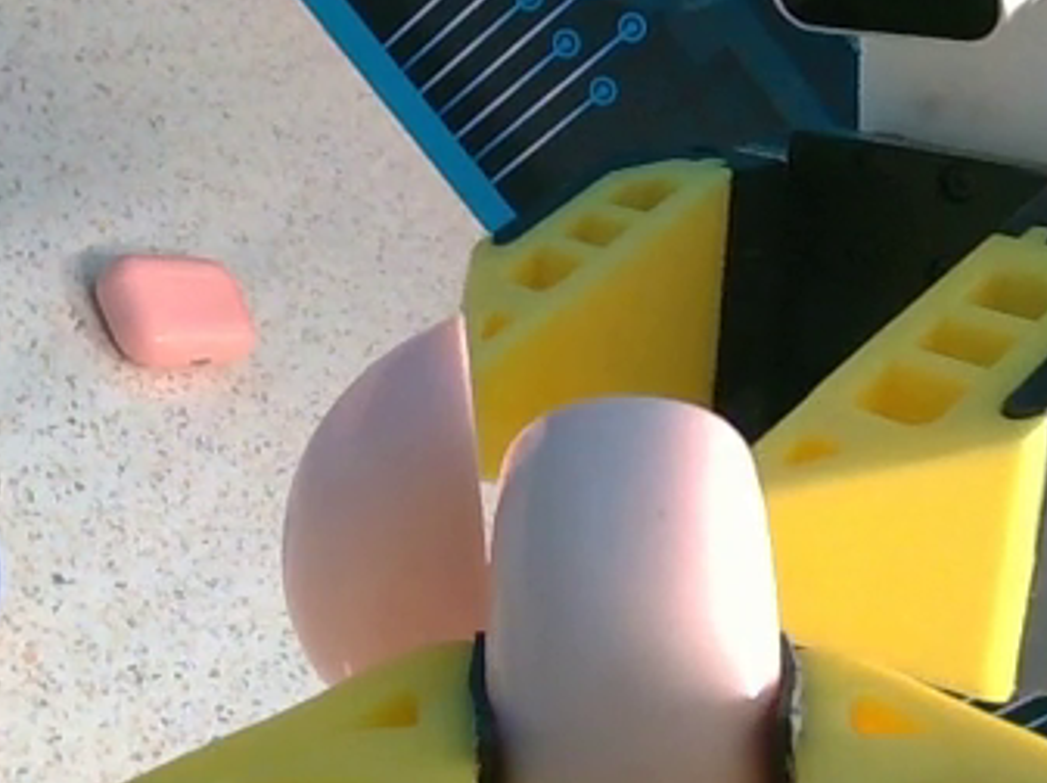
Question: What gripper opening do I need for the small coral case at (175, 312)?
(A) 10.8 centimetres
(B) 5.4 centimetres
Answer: B

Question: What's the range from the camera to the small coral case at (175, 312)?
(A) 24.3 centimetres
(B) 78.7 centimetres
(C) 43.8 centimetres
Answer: C

